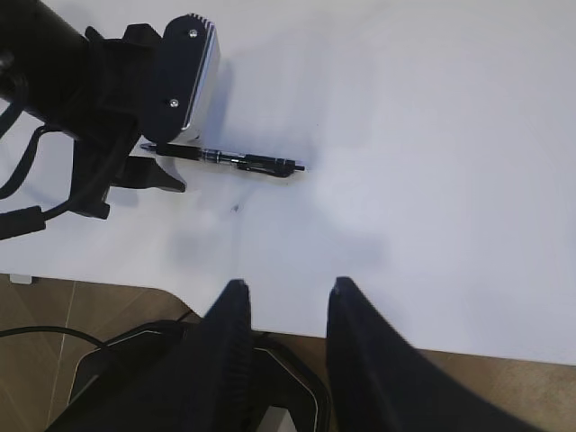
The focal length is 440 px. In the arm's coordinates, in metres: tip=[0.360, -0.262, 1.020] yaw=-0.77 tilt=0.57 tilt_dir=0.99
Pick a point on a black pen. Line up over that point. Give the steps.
Black pen: at (274, 166)
Spot straight below the gripper: (315, 269)
Offset right in the picture: about -0.033 m
Offset up in the picture: about 0.085 m
Picture right, in the arm's axes = (cos(yaw), sin(yaw)) = (cos(-0.77), sin(-0.77)) = (0.718, -0.696)
Picture up, in the arm's axes = (-sin(yaw), cos(yaw)) = (0.696, 0.718)
Move = offset right * picture right + offset up * picture up = -0.033 * (0.718, -0.696) + 0.085 * (0.696, 0.718) = (0.035, 0.084) m
Goal = tip + move = (0.360, -0.262) + (0.035, 0.084) = (0.395, -0.178) m
Length of the move = sqrt(0.035^2 + 0.084^2) = 0.091 m
Lined up before the move (within 0.02 m)? 0.091 >= 0.02, so no
